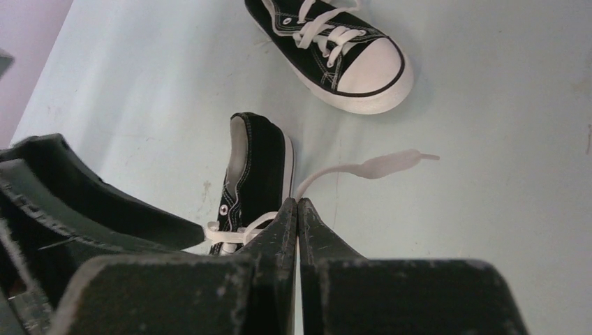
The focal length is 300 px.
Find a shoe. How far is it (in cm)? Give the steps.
Location: (350, 64)
Endpoints: (297, 73), (360, 19)
Size in the image = √((360 − 297)² + (73 − 19)²) = 83 px
Physical size ≈ 8.5 cm
Distance = focal length × physical size / size in the image = 300 × 8.5 / 83 = 30.7 cm
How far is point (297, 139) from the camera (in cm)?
34.0
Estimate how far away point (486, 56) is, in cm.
28.5
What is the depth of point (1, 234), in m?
0.12
